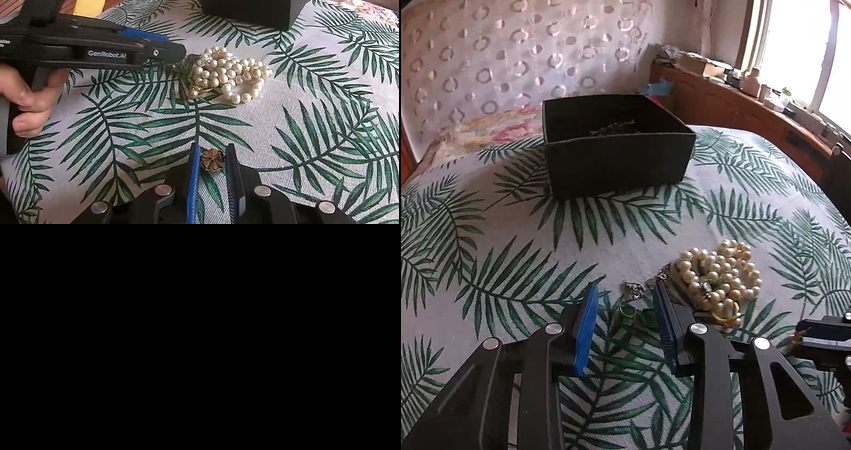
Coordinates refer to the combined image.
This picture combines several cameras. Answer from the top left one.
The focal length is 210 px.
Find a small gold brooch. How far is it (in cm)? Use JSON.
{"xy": [212, 159], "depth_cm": 12.7}
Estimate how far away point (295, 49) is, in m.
0.21
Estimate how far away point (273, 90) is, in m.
0.17
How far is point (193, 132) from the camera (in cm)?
15.0
